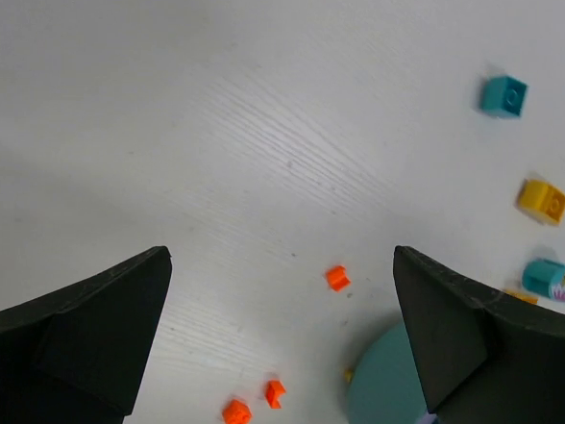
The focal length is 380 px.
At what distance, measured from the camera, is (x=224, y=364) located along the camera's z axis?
0.300m

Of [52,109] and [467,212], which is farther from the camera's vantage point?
[467,212]

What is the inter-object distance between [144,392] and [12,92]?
8.57 inches

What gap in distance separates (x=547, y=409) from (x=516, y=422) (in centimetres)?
1.1

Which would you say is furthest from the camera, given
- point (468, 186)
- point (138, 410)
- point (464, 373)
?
point (468, 186)

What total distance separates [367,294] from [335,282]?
0.043 m

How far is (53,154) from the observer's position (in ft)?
0.758

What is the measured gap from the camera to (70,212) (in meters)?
0.240

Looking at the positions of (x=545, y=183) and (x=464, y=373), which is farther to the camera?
(x=545, y=183)

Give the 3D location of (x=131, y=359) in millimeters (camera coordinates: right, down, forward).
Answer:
(-47, 46, 118)

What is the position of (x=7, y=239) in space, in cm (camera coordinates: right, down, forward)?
(-16.6, 1.7, 23.0)

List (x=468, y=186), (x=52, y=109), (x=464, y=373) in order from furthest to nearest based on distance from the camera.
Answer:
(x=468, y=186) > (x=52, y=109) > (x=464, y=373)

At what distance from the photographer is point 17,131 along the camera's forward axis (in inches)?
8.76

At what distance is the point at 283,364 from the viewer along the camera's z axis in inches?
12.66

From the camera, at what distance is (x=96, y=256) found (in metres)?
0.250

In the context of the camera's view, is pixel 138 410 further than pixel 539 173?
No

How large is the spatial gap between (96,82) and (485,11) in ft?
1.100

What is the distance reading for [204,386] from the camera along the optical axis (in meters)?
0.297

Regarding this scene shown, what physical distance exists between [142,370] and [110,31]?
0.664ft

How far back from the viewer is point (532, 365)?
0.061 m

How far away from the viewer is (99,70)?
0.232 metres

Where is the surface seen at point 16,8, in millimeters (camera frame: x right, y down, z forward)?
(-148, -113, 213)

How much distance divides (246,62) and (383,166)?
0.144 metres
